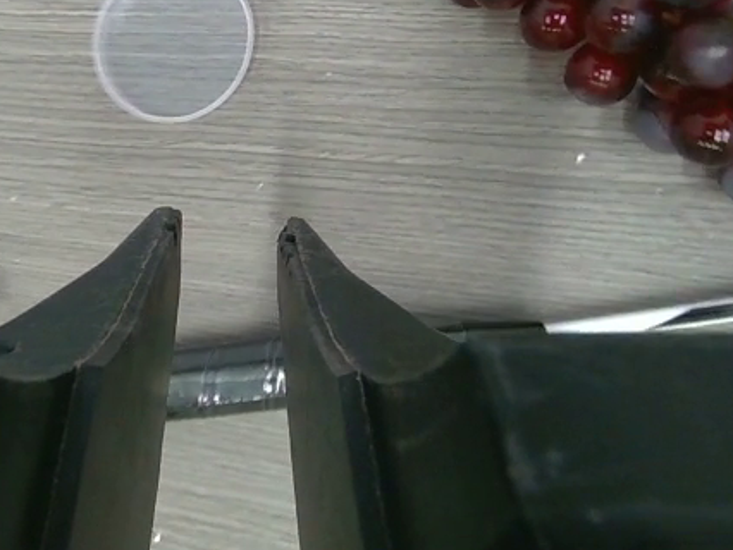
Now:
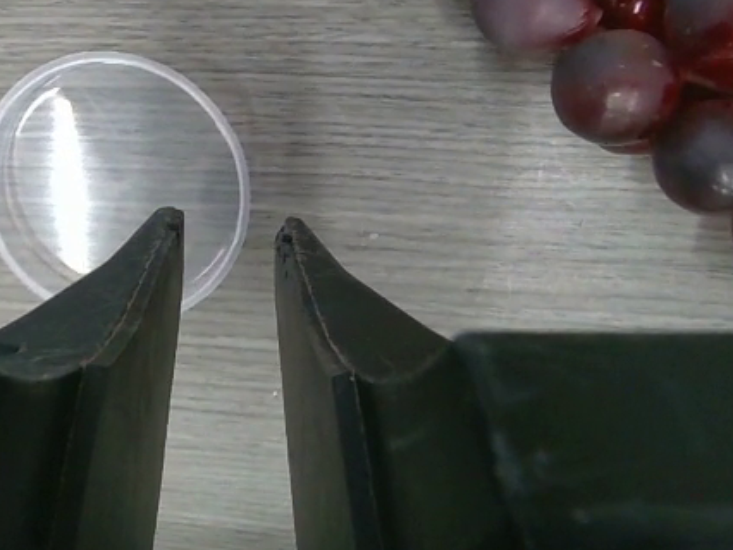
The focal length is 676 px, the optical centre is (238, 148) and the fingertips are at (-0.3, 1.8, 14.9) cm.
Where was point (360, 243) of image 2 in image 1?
[321, 78]
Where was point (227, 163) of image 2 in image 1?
[244, 29]
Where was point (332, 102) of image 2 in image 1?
out of view
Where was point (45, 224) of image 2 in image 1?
[129, 69]
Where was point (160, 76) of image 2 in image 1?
out of view
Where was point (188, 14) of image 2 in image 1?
out of view
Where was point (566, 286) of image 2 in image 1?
[449, 105]
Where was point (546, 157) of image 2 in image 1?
[432, 23]
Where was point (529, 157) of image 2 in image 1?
[421, 23]
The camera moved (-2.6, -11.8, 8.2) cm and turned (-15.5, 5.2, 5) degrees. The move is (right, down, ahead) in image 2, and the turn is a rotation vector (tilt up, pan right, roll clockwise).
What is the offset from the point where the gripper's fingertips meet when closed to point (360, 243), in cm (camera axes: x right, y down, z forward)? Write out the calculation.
In image 1: (321, 78)
Lens distortion: small
Corrected for the turn = (321, 78) rotated by (15.5, -5.2, -5) degrees = (247, -121)
Shift in y = -121 − 243 = -364 px
Pixels from centre = -121 − 148 = -269 px
Depth = (focal length × move down − pixels from centre × move ahead) ÷ shift = (676 × (-11.8) − (-269) × 8.2) ÷ (-364) = (-7976.8 − (-2205.8)) ÷ (-364) = -5771 ÷ (-364) = 15.9 cm
Right of the camera = (x − centre x) × depth ÷ focal length = (360 − 238) × 15.9 ÷ 676 = 2.9 cm
Down from the camera = (y − centre y) × depth ÷ focal length = (243 − 148) × 15.9 ÷ 676 = 2.2 cm
Offset = (right, down, depth) − fingertips = (2.9, 2.2, 15.9) − (-0.3, 1.8, 14.9) = (3.2, 0.4, 1.0) cm
Would the fingertips close on that exact spot? maybe
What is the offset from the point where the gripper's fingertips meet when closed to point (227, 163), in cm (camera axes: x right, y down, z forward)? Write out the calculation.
In image 1: (244, 29)
Lens distortion: small
Corrected for the turn = (244, 29) rotated by (15.5, -5.2, -5) degrees = (160, -172)
Shift in y = -172 − 163 = -335 px
Pixels from centre = -172 − 148 = -320 px
Depth = (focal length × move down − pixels from centre × move ahead) ÷ shift = (676 × (-11.8) − (-320) × 8.2) ÷ (-335) = (-7976.8 − (-2624)) ÷ (-335) = -5352.8 ÷ (-335) = 16.0 cm
Right of the camera = (x − centre x) × depth ÷ focal length = (227 − 238) × 16.0 ÷ 676 = -0.3 cm
Down from the camera = (y − centre y) × depth ÷ focal length = (163 − 148) × 16.0 ÷ 676 = 0.4 cm
Offset = (right, down, depth) − fingertips = (-0.3, 0.4, 16.0) − (-0.3, 1.8, 14.9) = (0.0, -1.4, 1.1) cm
Would the fingertips close on that exact spot? no
